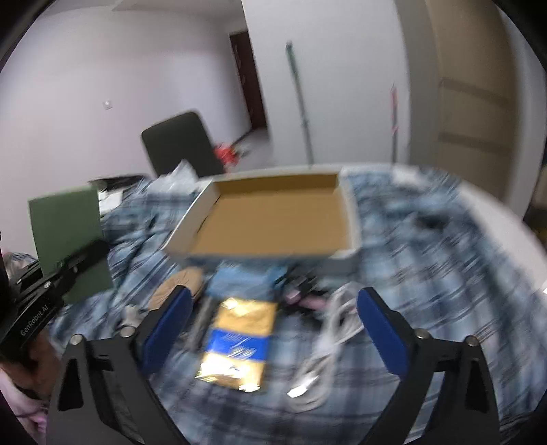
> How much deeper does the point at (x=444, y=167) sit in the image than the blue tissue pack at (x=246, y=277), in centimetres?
50.6 cm
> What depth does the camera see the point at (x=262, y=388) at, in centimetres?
14.5 cm
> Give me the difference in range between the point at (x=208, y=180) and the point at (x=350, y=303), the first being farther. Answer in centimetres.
35.1 cm
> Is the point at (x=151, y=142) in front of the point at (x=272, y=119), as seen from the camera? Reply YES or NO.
YES
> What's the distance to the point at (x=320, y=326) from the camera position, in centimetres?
18.5 cm
